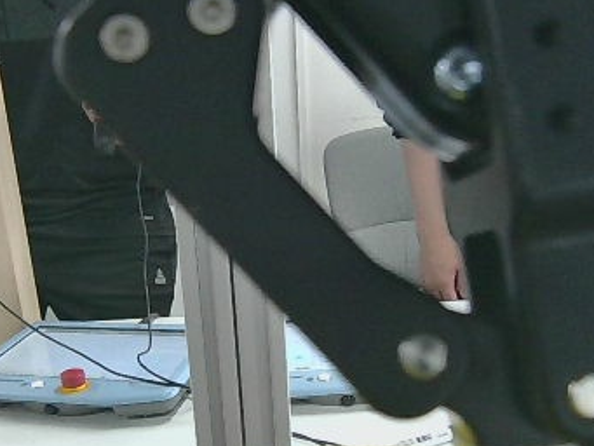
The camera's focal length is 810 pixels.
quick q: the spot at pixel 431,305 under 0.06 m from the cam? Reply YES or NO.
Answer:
NO.
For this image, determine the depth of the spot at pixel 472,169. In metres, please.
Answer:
The depth is 0.112 m.
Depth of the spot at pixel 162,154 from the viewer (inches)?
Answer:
The camera is 4.4 in from the spot at pixel 162,154.
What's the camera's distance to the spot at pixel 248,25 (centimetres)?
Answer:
About 11.2 cm from the camera.
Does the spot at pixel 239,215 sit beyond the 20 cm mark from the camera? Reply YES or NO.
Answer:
NO.
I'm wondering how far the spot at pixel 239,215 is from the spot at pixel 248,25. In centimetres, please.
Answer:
It comes to 2.6 cm.
